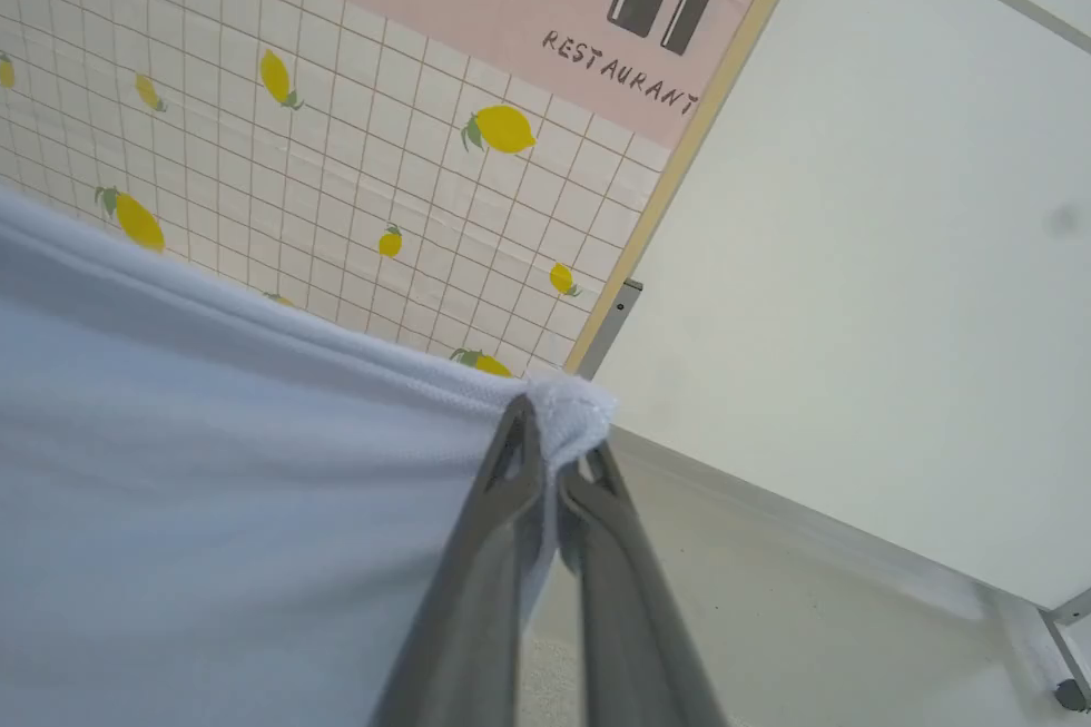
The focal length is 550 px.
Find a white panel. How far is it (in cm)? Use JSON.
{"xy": [932, 295], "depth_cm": 80.4}
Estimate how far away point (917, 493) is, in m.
1.01
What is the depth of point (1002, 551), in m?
1.04
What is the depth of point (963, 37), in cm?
63.3
